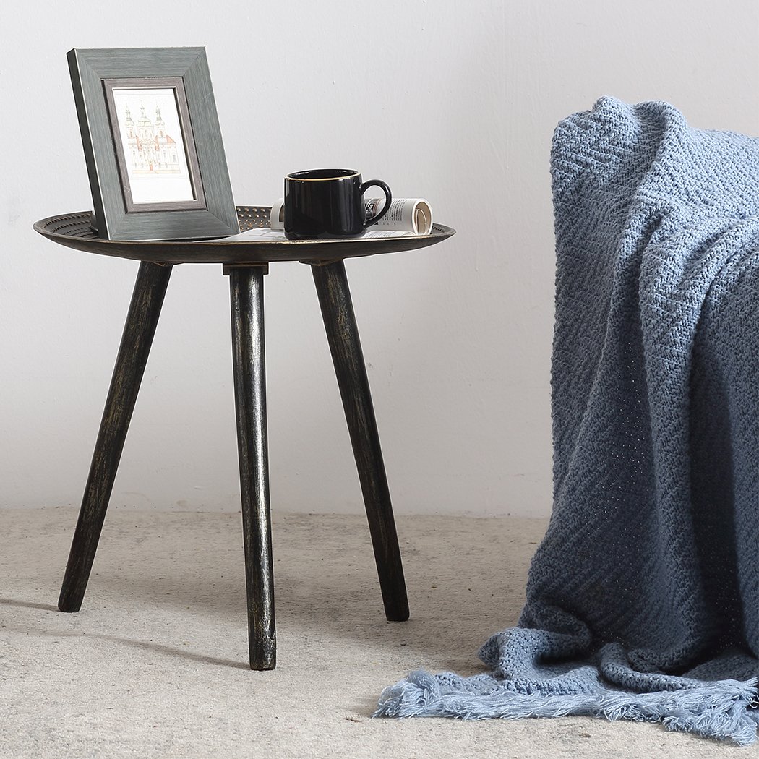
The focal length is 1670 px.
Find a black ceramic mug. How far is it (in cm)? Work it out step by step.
Position in the image: (329, 204)
Opposite edges: (285, 208), (392, 197)
Size in pixels = sqrt((392 - 285)^2 + (208 - 197)^2) = 108 px
Physical size: about 11.6 cm
Distance from the camera = focal length * physical size / size in pixels = 1670 * 11.6 / 108 = 179.4 cm
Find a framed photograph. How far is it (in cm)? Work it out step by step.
Position in the image: (152, 143)
Opposite edges: (120, 48), (183, 238)
Size in pixels = sqrt((183 - 120)^2 + (238 - 48)^2) = 200 px
Physical size: about 21.7 cm
Distance from the camera = focal length * physical size / size in pixels = 1670 * 21.7 / 200 = 181.2 cm
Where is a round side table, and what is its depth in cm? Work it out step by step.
Position in the image: (246, 395)
Opposite edges: (212, 240), (273, 665)
Size in pixels = sqrt((273 - 212)^2 + (665 - 240)^2) = 429 px
Physical size: about 48.8 cm
Distance from the camera = focal length * physical size / size in pixels = 1670 * 48.8 / 429 = 190.0 cm
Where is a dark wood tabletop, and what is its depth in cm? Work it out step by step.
Position in the image: (228, 248)
Opposite edges: (34, 227), (450, 236)
Size in pixels = sqrt((450 - 34)^2 + (236 - 227)^2) = 416 px
Physical size: about 43.5 cm
Distance from the camera = focal length * physical size / size in pixels = 1670 * 43.5 / 416 = 174.6 cm
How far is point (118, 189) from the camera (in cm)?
177.8
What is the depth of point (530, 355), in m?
2.36
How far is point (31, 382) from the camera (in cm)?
239.8
